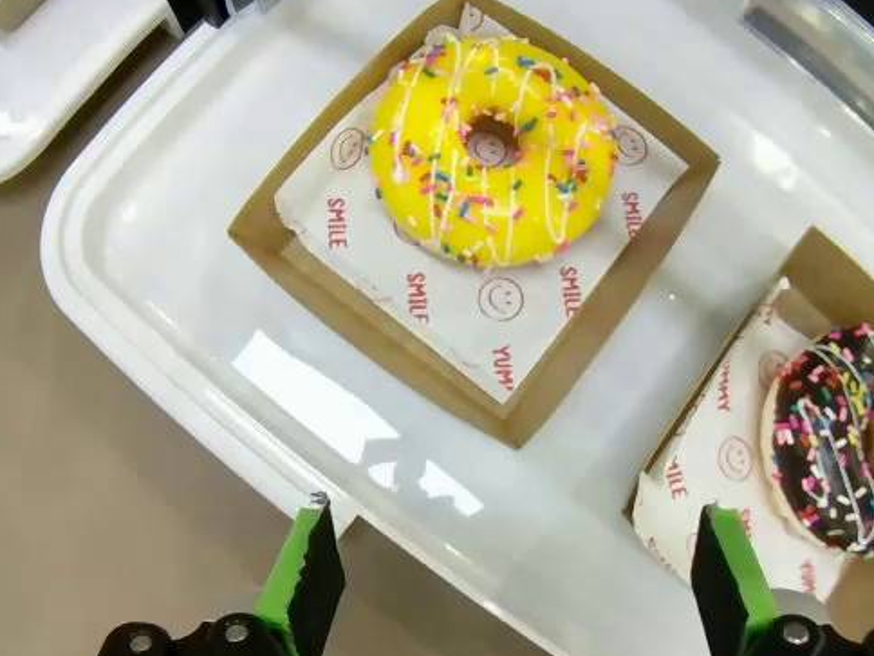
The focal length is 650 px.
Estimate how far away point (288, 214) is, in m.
0.234
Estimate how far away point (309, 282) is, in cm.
24.0
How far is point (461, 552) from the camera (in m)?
0.234
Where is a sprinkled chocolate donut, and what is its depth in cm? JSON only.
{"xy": [855, 418], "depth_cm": 22.4}
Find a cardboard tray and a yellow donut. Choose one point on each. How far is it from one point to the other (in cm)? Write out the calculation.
Cardboard tray: pixel (260, 234), depth ~ 22.8 cm
Yellow donut: pixel (517, 214), depth ~ 22.7 cm
Gap across the image ~ 9.4 cm
Depth gap = 22.8 - 22.7 = 0.1 cm
Straight-line distance = sqrt(gap across the image**2 + depth gap**2) = sqrt(9.4**2 + 0.1**2) = 9.4 cm
